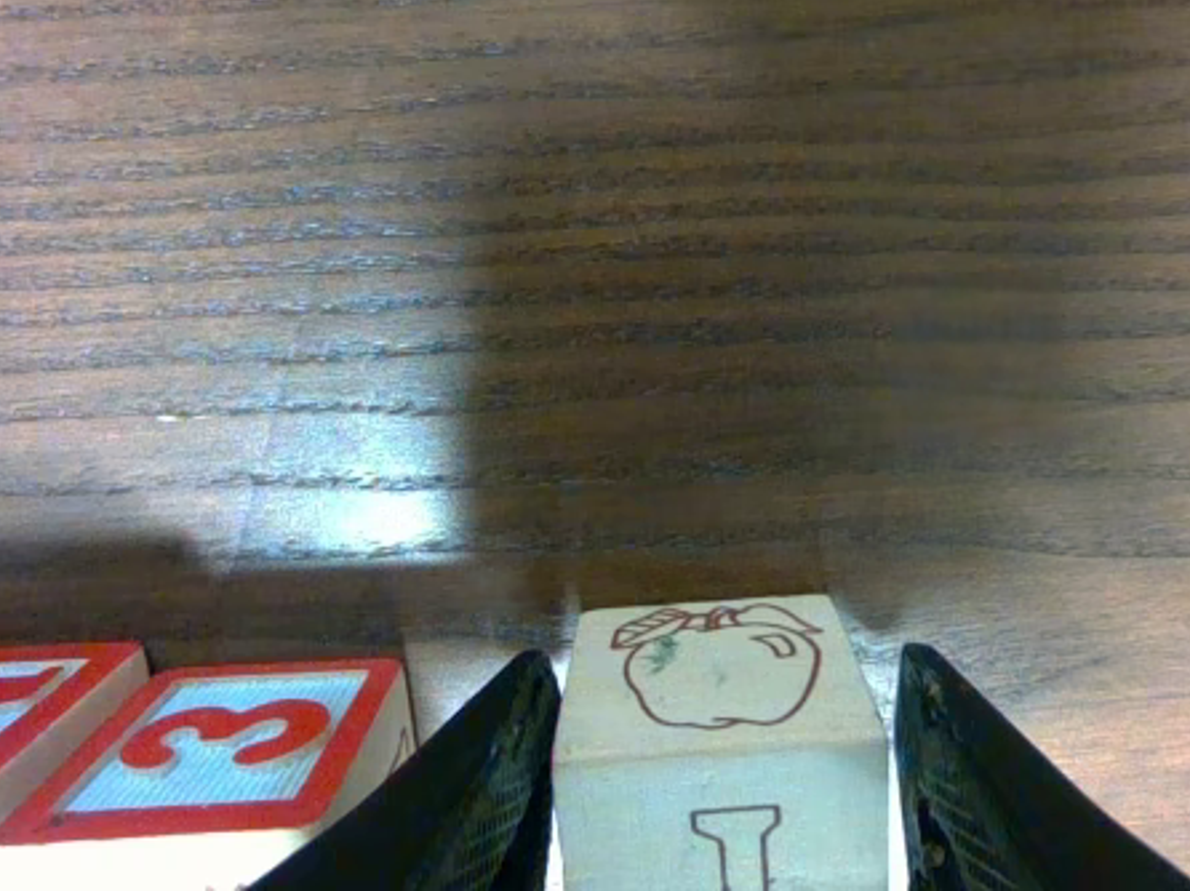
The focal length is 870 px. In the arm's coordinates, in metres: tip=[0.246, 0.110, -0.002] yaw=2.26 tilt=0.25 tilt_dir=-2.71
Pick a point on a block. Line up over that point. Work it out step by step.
Block: at (724, 734)
Going straight down, the gripper lands at: (710, 724)
Offset right in the picture ≈ 0.001 m
Offset up in the picture ≈ 0.009 m
Picture right, in the arm's axes = (cos(yaw), sin(yaw)) = (cos(2.26), sin(2.26)) = (-0.636, 0.772)
Picture up, in the arm's axes = (-sin(yaw), cos(yaw)) = (-0.772, -0.636)
Move = offset right * picture right + offset up * picture up = 0.001 * (-0.636, 0.772) + 0.009 * (-0.772, -0.636) = (-0.008, -0.005) m
Goal = tip + move = (0.246, 0.110) + (-0.008, -0.005) = (0.238, 0.105) m
Distance to move = sqrt((-0.008)^2 + (-0.005)^2) = 0.009 m
Already lined up (within 0.02 m)? 0.009 < 0.02, so yes
